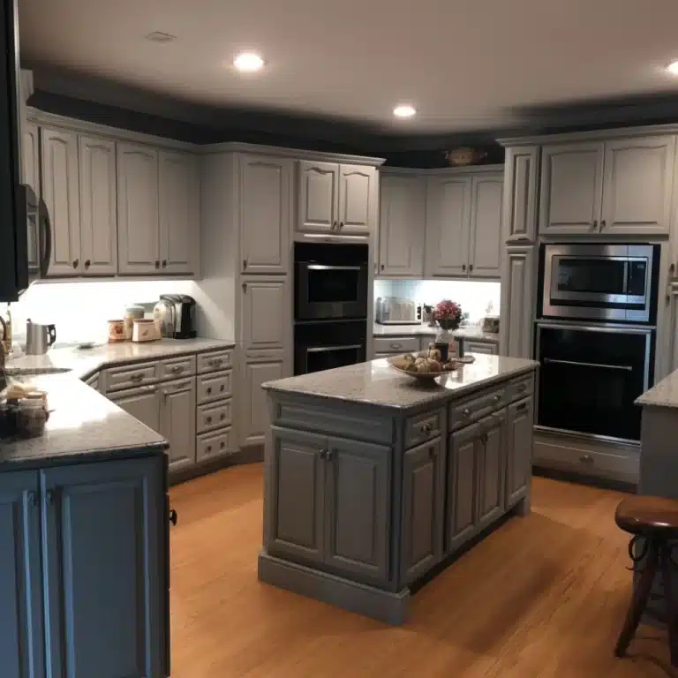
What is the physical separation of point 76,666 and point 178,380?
2553 mm

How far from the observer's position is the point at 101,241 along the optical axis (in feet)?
14.8

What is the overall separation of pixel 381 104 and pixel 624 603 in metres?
3.42

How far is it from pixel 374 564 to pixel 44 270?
1.76 metres

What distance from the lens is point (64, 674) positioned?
2240 mm

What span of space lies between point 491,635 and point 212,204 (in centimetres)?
339

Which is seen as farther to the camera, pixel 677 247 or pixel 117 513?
pixel 677 247

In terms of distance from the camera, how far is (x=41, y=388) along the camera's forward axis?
10.3 feet

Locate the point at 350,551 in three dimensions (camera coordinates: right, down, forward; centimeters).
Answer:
(5, 91, 313)

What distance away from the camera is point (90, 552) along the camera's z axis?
2.24 metres

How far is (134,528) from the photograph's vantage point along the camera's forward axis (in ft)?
7.55

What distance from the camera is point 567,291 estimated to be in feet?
16.2

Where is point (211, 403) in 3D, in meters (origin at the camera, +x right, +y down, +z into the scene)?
(-0.87, 0.44, 4.95)

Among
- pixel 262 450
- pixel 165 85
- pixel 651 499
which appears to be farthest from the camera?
pixel 262 450

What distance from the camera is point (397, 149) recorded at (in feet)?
21.3

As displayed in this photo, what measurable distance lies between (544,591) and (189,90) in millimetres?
3529

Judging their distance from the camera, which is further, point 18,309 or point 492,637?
point 18,309

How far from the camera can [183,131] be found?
5270 millimetres

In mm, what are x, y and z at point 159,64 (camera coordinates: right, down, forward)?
(-973, -1489, 3941)

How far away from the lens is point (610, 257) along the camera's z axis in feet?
15.6

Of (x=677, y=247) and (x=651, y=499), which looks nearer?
(x=651, y=499)

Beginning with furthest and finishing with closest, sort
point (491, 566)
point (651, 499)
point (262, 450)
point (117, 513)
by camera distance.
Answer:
point (262, 450)
point (491, 566)
point (651, 499)
point (117, 513)

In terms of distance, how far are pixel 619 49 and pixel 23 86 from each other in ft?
9.01
